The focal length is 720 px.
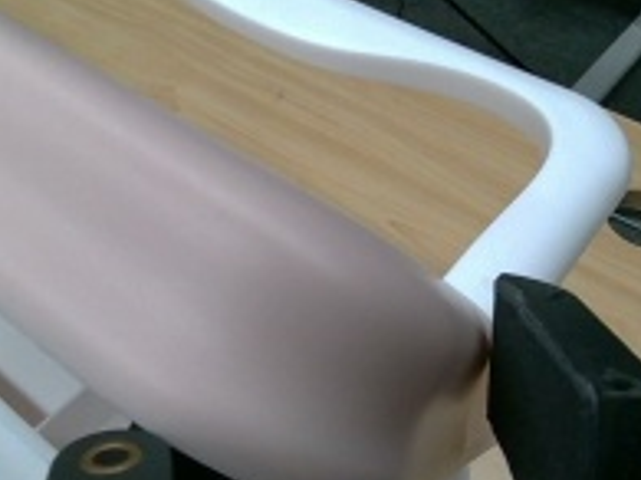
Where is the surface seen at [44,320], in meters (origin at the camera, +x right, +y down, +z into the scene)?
(-0.031, 0.009, 0.081)

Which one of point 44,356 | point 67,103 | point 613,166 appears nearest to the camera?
point 67,103

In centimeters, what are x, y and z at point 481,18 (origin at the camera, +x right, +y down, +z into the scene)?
(37.6, -51.6, 169.6)

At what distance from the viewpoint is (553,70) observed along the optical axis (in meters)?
1.57

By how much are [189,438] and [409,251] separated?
35.2 centimetres

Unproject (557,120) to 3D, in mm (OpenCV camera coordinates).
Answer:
(54, -27, 163)

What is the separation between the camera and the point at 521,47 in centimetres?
162.4

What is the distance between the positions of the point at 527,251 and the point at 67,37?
1.655 feet

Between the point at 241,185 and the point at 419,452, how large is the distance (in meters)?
0.04

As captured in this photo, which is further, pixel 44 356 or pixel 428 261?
pixel 428 261

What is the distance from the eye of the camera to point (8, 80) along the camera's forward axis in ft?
0.30

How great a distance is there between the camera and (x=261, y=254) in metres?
0.07

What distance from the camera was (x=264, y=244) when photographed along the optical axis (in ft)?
0.25

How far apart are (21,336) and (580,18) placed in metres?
1.71

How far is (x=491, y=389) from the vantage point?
0.309 feet

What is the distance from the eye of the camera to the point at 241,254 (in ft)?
0.25

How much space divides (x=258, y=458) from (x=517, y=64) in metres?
1.63

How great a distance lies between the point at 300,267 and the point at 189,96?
0.45 m

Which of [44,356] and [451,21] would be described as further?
[451,21]

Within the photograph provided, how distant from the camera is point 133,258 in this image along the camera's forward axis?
79 millimetres

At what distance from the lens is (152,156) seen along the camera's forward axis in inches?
3.25

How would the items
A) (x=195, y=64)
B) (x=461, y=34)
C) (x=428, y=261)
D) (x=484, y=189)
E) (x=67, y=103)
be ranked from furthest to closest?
(x=461, y=34) → (x=195, y=64) → (x=484, y=189) → (x=428, y=261) → (x=67, y=103)

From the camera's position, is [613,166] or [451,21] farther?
[451,21]
